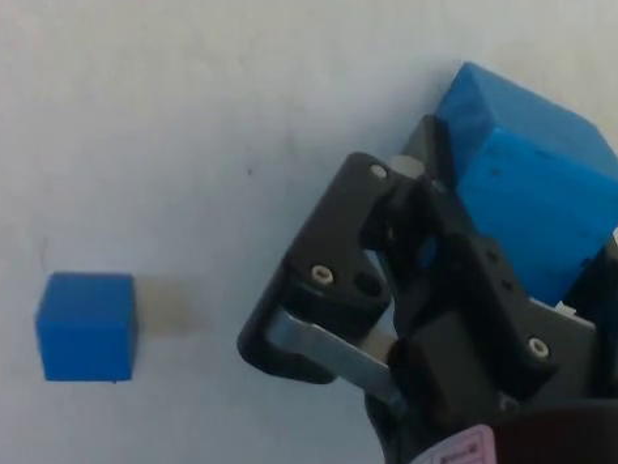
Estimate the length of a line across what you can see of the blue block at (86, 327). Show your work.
True span ≈ 3.9 cm
Endpoints: (86, 273), (86, 379)
Span in the image = 379 − 273 = 106 px
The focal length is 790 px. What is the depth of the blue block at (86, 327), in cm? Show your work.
Distance from the camera = focal length × true span / span in the image = 790 × 3.9 / 106 = 29.1 cm
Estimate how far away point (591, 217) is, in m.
0.217
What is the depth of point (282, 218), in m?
0.292
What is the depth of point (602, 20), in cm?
26.3
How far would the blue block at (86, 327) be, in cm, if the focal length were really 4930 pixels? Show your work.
Distance from the camera = focal length × true span / span in the image = 4930 × 3.9 / 106 = 181.4 cm
